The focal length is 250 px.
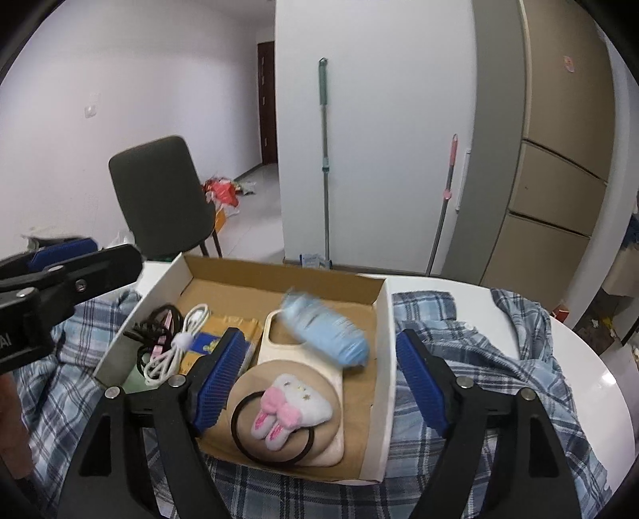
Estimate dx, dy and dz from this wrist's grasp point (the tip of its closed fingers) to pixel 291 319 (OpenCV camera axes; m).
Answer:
(-0.023, 0.006, 0.064)

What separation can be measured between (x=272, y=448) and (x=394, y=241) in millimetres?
1282

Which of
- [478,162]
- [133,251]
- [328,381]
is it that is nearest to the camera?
[133,251]

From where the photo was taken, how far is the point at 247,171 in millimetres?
3378

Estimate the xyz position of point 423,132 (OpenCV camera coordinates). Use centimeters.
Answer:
(48.1, -61.6, 93.2)

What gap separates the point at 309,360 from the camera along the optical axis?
7.69 inches

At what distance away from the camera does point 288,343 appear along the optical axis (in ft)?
0.71

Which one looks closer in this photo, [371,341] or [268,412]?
[268,412]

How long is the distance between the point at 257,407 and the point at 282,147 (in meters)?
1.19

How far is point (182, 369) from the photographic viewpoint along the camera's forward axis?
0.17 metres

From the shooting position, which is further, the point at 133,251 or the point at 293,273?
the point at 293,273

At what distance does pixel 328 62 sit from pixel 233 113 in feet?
7.73

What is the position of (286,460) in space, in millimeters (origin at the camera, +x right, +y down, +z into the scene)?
(-20, 119, 115)

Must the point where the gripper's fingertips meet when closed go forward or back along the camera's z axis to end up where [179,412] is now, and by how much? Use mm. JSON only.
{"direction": "back", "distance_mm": 74}

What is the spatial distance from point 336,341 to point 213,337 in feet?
0.36

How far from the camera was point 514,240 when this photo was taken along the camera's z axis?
654 millimetres

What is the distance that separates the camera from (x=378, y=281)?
0.23 meters

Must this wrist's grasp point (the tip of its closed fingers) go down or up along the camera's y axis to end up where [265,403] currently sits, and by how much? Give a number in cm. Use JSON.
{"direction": "down", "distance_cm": 4.5}

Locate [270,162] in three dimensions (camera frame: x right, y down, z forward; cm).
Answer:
(-77.5, -171.3, 372.1)

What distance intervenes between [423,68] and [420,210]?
2.372 feet

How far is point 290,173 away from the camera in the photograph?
1178 millimetres

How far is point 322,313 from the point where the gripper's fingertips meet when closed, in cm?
6.3

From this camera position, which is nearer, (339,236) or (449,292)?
(449,292)

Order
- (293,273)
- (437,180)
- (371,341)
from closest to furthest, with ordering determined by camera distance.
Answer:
(371,341), (293,273), (437,180)

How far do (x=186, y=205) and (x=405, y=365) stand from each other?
3.382 feet

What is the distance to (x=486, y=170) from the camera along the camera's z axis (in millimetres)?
761

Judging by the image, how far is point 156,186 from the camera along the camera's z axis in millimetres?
752
